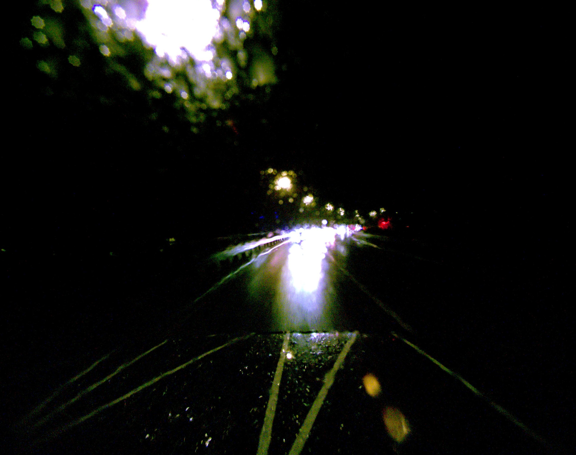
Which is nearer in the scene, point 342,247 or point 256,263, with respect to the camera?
point 256,263

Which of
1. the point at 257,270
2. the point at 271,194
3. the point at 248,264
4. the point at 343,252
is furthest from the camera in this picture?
the point at 271,194

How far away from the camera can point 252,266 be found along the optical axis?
29.9 feet

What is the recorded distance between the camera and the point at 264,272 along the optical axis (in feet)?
25.7

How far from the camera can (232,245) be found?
1657 cm

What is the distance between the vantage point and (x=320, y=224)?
75699mm

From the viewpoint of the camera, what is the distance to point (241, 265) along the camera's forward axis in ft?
28.9

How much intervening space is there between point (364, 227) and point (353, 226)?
15042mm

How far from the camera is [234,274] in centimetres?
730

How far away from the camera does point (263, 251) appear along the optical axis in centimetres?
1409

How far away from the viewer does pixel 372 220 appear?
252 ft

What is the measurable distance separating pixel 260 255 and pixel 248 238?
30.2 feet

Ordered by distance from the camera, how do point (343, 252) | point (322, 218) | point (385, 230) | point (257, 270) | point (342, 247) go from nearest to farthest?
point (257, 270)
point (343, 252)
point (342, 247)
point (385, 230)
point (322, 218)

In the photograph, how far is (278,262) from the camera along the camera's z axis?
10.0 meters

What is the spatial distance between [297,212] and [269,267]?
69.8 metres

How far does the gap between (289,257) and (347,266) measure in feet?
12.8

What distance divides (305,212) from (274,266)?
71.3 meters

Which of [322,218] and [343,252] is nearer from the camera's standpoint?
[343,252]

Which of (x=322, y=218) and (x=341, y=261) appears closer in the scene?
(x=341, y=261)

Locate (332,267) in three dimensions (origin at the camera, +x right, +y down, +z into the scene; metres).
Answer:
(1.80, 1.56, 8.35)

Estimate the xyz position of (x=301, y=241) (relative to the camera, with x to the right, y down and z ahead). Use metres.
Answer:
(1.31, 1.17, 20.93)

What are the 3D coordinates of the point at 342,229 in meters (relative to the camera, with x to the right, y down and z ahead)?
(19.17, -0.07, 72.88)

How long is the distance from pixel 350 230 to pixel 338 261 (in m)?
54.3
